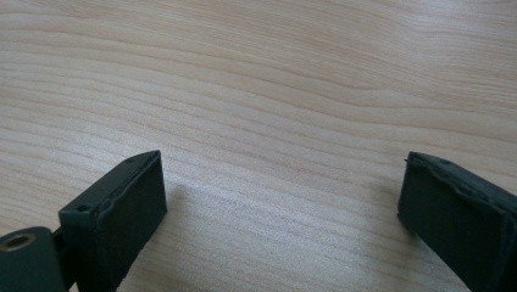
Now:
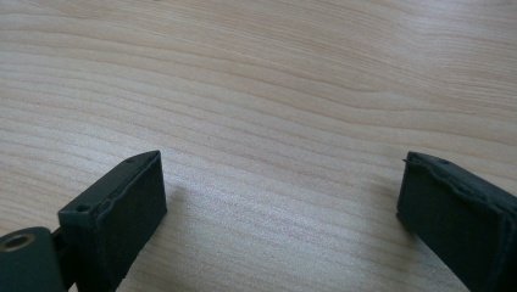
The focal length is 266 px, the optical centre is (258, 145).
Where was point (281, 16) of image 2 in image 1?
[280, 15]
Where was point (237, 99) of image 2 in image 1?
[236, 97]
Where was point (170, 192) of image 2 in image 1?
[170, 190]
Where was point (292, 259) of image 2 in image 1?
[291, 256]
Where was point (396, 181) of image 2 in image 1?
[396, 179]
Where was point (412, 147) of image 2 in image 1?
[411, 145]
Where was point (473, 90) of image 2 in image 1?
[472, 88]
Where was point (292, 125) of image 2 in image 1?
[291, 123]
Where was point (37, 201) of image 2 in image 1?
[38, 198]
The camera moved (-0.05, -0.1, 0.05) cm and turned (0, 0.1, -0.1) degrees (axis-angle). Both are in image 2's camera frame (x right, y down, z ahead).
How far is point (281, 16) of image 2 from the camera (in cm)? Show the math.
Match in image 1: (280, 15)
Lens distortion: small
Without the rotation = (280, 15) rotated by (0, -0.1, 0.1) degrees = (280, 15)
Shift in x = 280 − 281 = -1 px, too small to triangulate
Depth ≈ 14.8 cm
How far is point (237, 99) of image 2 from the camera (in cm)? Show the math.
Match in image 1: (236, 97)
Lens distortion: small
Without the rotation = (236, 97) rotated by (0, -0.1, 0.1) degrees = (236, 97)
Shift in y = 97 − 99 = -2 px, too small to triangulate
Depth ≈ 12.3 cm
